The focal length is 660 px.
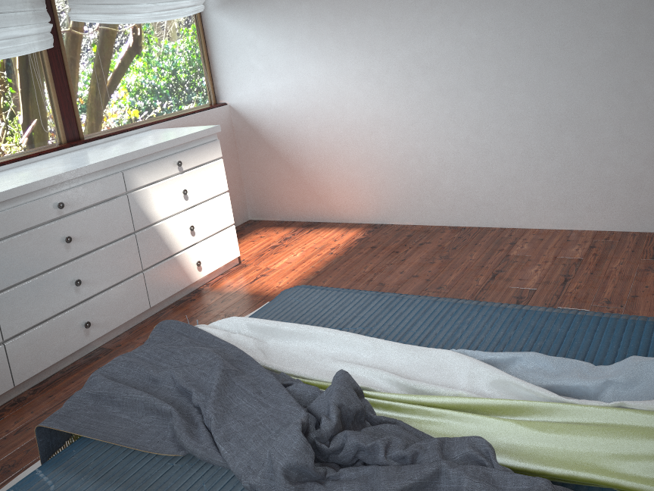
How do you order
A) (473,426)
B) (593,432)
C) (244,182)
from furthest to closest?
(244,182) → (473,426) → (593,432)

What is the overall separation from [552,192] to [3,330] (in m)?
2.91

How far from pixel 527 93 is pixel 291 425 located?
110 inches

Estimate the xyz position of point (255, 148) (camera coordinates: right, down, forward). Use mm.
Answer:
(-533, -721, 4875)

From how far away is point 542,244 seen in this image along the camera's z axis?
3.71 meters

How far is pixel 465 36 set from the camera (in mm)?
3753

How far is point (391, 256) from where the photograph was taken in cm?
391

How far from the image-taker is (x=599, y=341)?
2.07m

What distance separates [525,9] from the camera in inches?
138

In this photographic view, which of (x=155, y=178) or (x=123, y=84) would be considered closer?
(x=155, y=178)

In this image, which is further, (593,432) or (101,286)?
(101,286)

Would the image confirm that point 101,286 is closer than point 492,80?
Yes

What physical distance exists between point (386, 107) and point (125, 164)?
170cm

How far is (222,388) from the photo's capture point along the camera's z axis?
186cm

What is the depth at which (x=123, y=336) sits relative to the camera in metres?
3.45

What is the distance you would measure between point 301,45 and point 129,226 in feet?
5.79

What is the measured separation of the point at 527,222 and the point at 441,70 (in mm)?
1052

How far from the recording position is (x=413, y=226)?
436 cm

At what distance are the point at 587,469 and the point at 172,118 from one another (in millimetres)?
3612

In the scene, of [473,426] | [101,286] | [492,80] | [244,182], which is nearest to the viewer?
[473,426]

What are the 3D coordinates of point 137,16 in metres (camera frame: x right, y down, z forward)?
(-1.23, -1.47, 4.11)

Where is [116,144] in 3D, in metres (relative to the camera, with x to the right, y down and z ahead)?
(-1.22, -0.58, 3.78)

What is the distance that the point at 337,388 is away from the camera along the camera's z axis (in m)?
1.64
